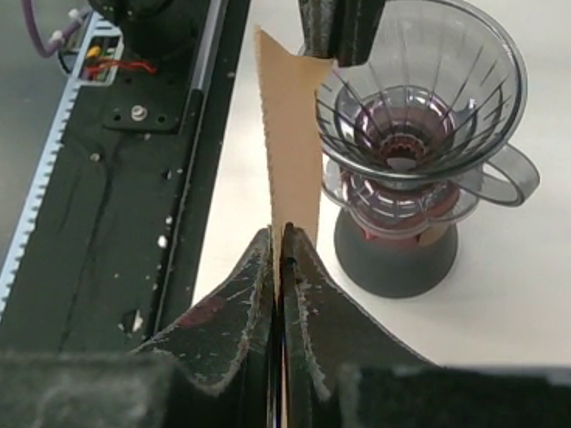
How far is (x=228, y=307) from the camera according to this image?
9.6 cm

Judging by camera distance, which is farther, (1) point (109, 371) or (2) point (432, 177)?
(2) point (432, 177)

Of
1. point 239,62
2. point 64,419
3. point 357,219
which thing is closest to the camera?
point 64,419

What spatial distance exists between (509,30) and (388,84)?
26.6 cm

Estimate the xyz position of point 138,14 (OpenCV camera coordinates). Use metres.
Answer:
(-0.115, -0.157, 0.468)

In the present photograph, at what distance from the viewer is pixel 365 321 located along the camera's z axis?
9.2 centimetres

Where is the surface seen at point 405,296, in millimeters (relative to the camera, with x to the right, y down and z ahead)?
(86, 58, 438)

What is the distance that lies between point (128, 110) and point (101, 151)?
0.04m

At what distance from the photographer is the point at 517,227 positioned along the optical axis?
0.45 meters

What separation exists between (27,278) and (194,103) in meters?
0.20

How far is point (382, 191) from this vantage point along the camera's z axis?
0.928 feet

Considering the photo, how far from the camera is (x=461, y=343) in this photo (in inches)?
16.71

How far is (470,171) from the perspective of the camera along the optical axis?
26.0 centimetres

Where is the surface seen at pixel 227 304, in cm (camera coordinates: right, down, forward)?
(-0.9, 1.4, 9.7)

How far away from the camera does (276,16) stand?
1.859ft

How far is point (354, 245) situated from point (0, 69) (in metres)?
0.39

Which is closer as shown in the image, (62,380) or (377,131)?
(62,380)

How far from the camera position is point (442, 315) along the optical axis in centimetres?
43.3

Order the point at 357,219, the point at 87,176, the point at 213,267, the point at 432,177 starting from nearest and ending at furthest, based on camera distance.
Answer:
the point at 432,177
the point at 357,219
the point at 213,267
the point at 87,176

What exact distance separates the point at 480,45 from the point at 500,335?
22.1 centimetres

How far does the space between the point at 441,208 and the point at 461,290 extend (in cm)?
16.1

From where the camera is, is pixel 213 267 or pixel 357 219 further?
pixel 213 267

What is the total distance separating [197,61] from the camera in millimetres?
554
